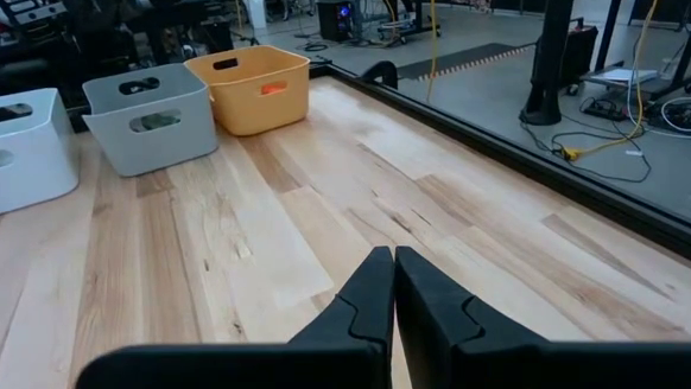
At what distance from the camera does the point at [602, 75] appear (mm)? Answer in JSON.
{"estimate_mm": 2801}
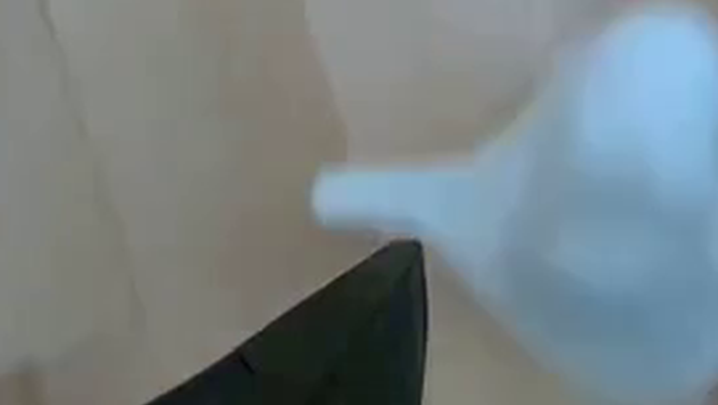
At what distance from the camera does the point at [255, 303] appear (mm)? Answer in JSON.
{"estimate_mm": 166}
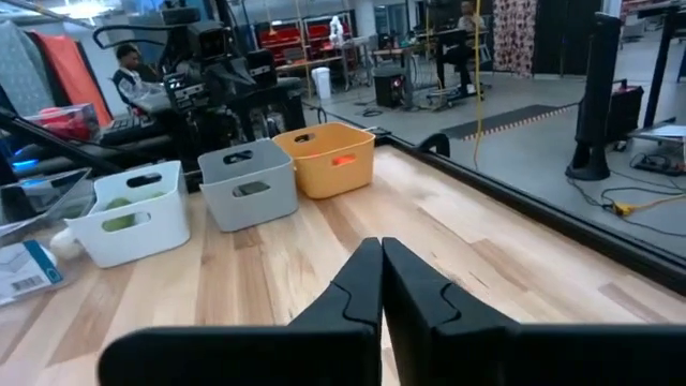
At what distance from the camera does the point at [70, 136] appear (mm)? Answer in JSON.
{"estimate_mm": 987}
